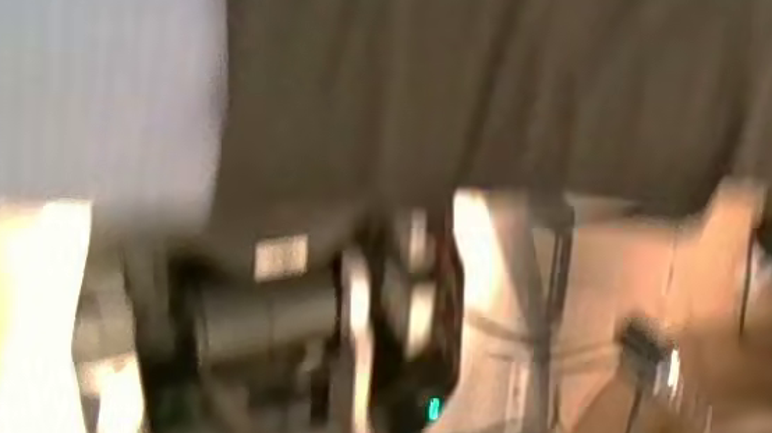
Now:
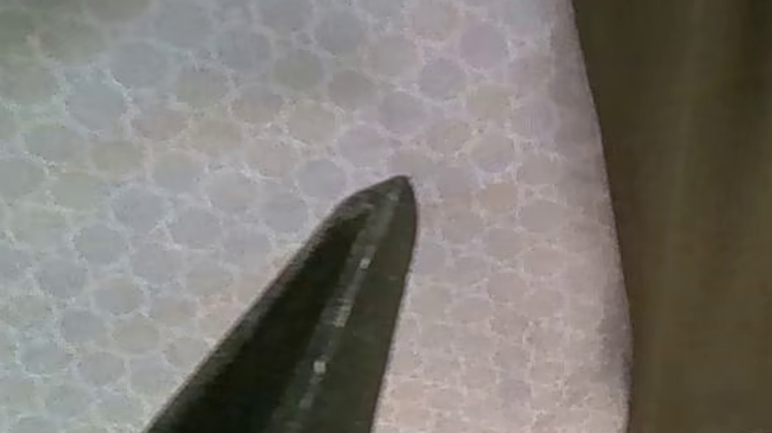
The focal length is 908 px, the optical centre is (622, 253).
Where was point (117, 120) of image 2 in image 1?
out of view
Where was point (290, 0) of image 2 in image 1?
out of view
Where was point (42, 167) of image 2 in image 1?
out of view
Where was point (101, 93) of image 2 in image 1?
out of view
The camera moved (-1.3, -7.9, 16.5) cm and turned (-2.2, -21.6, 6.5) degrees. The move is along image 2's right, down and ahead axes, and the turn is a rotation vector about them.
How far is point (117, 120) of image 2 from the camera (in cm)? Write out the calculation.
In image 1: out of view, so can't triangulate
Depth by eye: about 12.3 cm
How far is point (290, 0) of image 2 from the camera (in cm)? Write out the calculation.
In image 1: out of view, so can't triangulate
Depth by eye: about 12.1 cm
